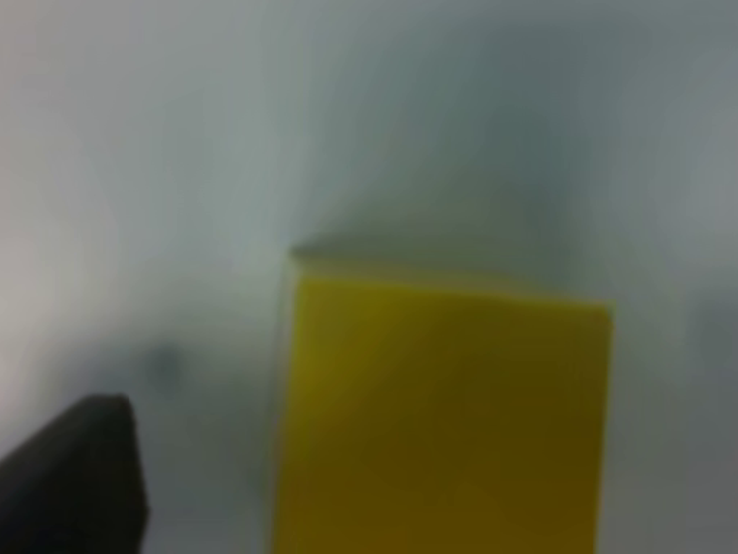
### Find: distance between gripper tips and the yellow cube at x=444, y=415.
about 0.9 inches

